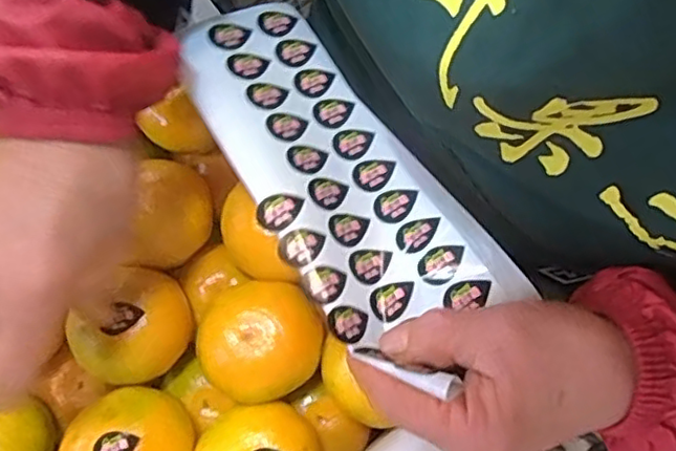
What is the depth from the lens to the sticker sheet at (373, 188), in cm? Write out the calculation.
Edges: (181, 58), (458, 380)
True size across the view ~ 20.4 cm
Size in pixels = sqrt((458 - 181)**2 + (380 - 58)**2) = 425 px
Focal length ~ 640 px
Distance = focal length * true size / size in pixels = 640 * 20.4 / 425 = 30.7 cm
